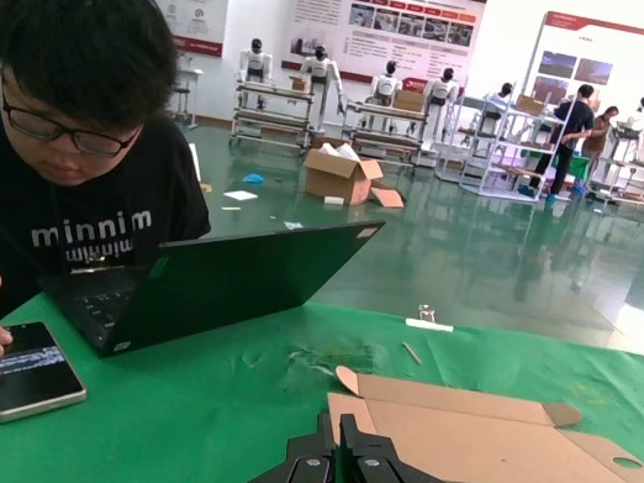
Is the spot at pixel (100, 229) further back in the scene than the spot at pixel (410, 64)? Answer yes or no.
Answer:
no
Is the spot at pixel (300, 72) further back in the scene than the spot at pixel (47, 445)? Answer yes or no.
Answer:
yes
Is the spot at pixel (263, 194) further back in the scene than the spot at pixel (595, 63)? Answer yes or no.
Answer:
no
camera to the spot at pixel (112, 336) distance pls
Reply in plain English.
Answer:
1.7 feet, roughly.
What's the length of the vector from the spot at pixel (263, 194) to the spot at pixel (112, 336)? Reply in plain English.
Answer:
It's about 11.8 feet.
